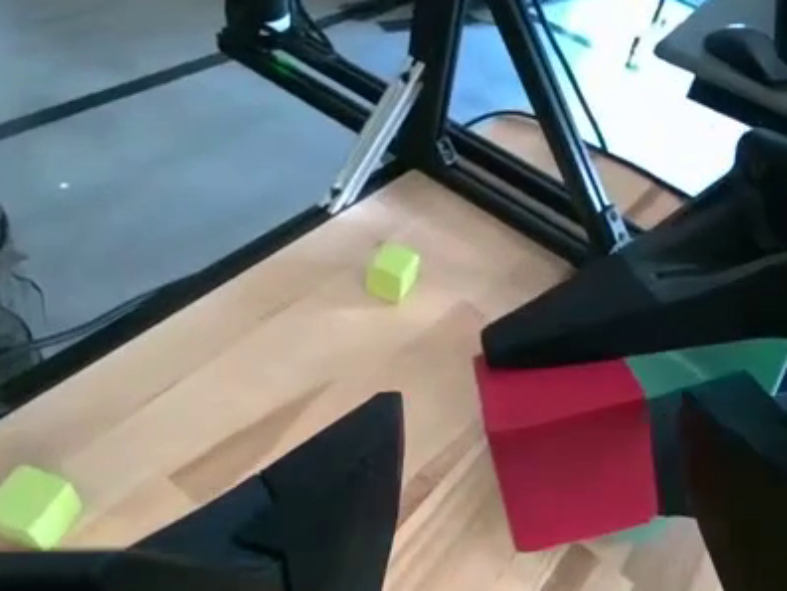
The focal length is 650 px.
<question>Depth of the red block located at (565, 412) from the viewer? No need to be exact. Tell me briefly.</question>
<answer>12 cm from the camera.</answer>
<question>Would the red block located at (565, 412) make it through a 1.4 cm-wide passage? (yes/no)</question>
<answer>No.</answer>
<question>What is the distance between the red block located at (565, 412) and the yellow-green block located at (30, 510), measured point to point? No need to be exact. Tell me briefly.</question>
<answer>Roughly 33 cm.</answer>
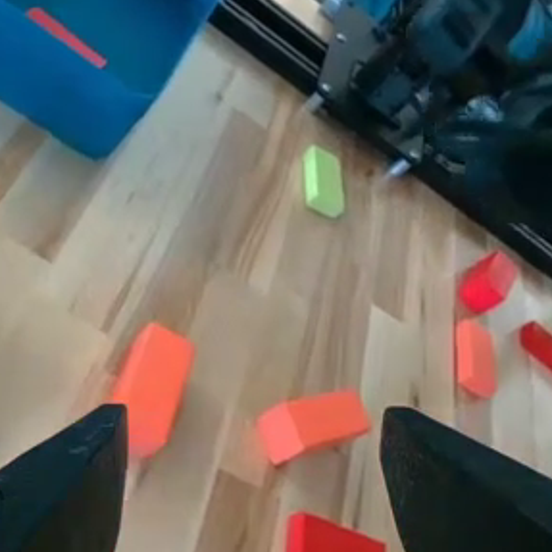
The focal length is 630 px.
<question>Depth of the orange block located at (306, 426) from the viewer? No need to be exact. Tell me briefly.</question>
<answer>36 cm from the camera.</answer>
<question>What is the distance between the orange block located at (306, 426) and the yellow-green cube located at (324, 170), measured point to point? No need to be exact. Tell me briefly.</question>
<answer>Roughly 26 cm.</answer>
